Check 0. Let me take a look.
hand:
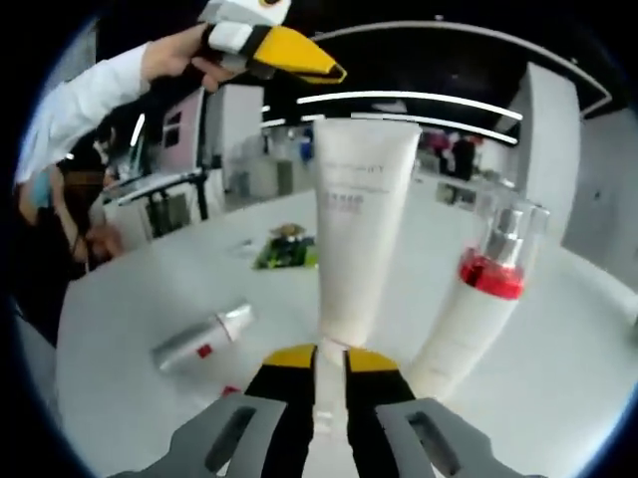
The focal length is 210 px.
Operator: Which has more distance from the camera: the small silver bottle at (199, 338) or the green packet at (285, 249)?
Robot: green packet
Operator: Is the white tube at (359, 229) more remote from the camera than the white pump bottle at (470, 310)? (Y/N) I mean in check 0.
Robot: Y
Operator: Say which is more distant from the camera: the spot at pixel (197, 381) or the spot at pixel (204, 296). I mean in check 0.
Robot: spot at pixel (204, 296)
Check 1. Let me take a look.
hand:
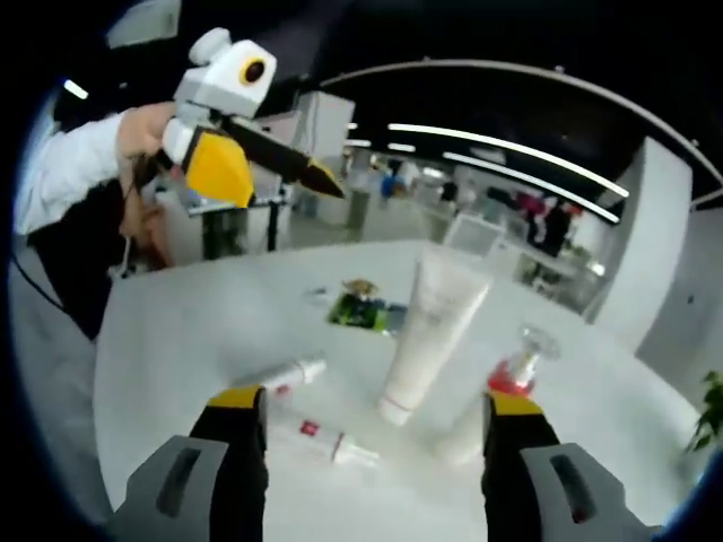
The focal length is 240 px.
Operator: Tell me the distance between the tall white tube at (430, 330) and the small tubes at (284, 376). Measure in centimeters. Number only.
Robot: 16.4
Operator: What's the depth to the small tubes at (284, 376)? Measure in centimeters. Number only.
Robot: 23.3
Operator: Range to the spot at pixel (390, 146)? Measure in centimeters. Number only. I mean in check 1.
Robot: 413.8
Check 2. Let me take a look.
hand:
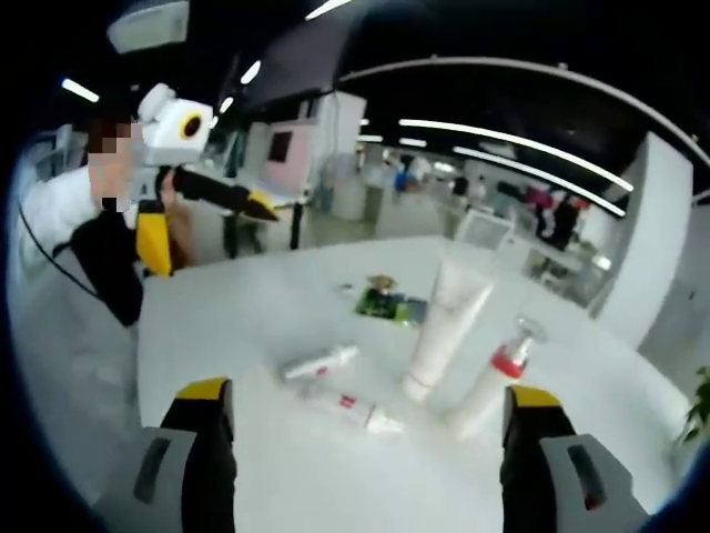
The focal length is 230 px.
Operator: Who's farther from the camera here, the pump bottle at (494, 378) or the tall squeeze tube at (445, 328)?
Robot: tall squeeze tube
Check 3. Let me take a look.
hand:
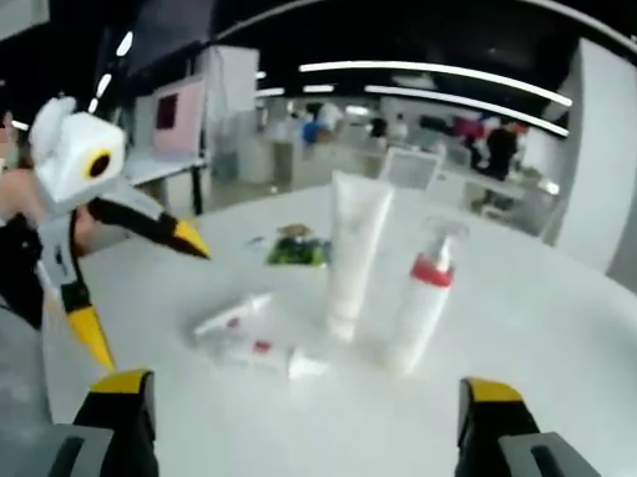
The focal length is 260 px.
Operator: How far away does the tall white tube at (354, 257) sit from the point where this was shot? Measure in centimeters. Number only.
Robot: 25.3
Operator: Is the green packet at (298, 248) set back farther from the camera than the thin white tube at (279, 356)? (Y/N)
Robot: Y
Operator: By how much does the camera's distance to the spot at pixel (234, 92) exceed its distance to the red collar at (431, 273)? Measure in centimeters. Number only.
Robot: 327.4
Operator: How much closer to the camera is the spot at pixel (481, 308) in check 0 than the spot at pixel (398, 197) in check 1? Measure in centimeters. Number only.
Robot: 277.1
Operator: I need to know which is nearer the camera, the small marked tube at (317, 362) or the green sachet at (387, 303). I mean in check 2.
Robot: small marked tube
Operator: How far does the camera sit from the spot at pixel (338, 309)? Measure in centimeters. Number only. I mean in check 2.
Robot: 43.5
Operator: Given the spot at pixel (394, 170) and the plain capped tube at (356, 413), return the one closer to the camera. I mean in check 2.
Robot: plain capped tube at (356, 413)
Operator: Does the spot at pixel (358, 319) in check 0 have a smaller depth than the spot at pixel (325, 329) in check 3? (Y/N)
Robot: Y
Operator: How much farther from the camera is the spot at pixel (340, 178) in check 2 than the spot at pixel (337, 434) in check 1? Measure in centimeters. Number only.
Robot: 348.2
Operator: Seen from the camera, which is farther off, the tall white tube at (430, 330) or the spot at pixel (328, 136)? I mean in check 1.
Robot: spot at pixel (328, 136)
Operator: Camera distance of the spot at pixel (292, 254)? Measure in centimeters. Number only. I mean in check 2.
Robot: 61.5
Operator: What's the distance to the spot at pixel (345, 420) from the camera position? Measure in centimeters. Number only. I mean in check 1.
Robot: 22.6
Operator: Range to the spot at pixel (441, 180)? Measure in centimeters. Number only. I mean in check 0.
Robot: 197.2
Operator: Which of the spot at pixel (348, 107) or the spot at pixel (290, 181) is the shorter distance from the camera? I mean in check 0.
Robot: spot at pixel (290, 181)
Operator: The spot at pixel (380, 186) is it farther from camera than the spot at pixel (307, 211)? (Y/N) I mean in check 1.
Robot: N
